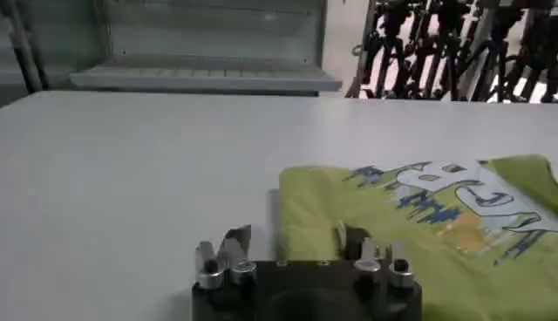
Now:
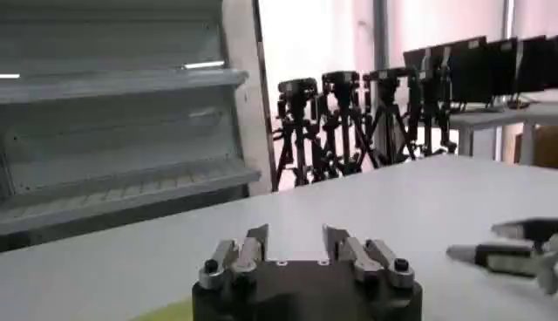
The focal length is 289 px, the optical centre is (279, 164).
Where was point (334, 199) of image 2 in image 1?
[434, 117]
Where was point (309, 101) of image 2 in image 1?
[409, 18]
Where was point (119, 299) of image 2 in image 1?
[253, 144]
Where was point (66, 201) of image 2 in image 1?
[160, 71]
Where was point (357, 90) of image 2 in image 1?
[464, 16]
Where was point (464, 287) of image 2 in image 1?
out of view
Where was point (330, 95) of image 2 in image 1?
[434, 16]
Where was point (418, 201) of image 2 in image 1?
[528, 137]
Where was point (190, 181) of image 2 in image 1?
[269, 77]
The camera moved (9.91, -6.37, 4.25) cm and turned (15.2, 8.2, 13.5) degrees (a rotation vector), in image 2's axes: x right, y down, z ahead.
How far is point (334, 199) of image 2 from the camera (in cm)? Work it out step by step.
In image 1: (434, 117)
Lens distortion: small
With the camera's turn undone = (434, 117) rotated by (-15.2, -8.2, -13.5) degrees = (377, 167)
Parallax in x = 377 − 334 = 43 px
Pixels from centre = 377 − 279 = 98 px
Depth = (focal length × move right − pixels from centre × move ahead) / parallax = (289 × 9.91 − 98 × 4.25) / 43 = (2863.99 − 416.5) / 43 = 2447.49 / 43 = 56.9 cm
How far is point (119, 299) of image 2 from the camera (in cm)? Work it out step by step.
In image 1: (253, 144)
Lens distortion: small
With the camera's turn undone = (253, 144) rotated by (-15.2, -8.2, -13.5) degrees = (215, 233)
Parallax in x = 215 − 119 = 96 px
Pixels from centre = 215 − 279 = -64 px
Depth = (focal length × move right − pixels from centre × move ahead) / parallax = (289 × 9.91 − (-64) × 4.25) / 96 = (2863.99 − (-272)) / 96 = 3135.99 / 96 = 32.7 cm
